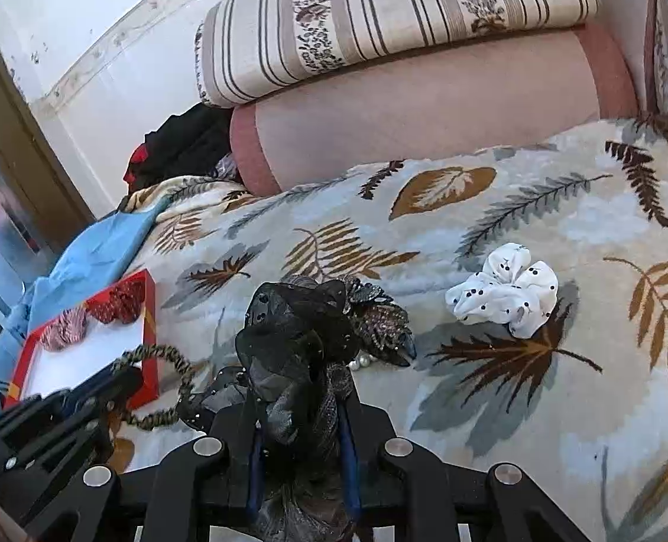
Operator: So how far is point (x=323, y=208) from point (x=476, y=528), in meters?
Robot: Just about 0.499 m.
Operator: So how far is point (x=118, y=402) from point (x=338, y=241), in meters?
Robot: Just about 0.316 m.
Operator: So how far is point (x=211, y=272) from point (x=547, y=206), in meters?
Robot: Just about 0.443 m.
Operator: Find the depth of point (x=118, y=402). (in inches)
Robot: Somewhere near 7.2 in.
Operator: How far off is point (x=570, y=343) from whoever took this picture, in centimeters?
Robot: Roughly 22.7 cm from the viewpoint.
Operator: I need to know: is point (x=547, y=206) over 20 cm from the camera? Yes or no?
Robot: yes
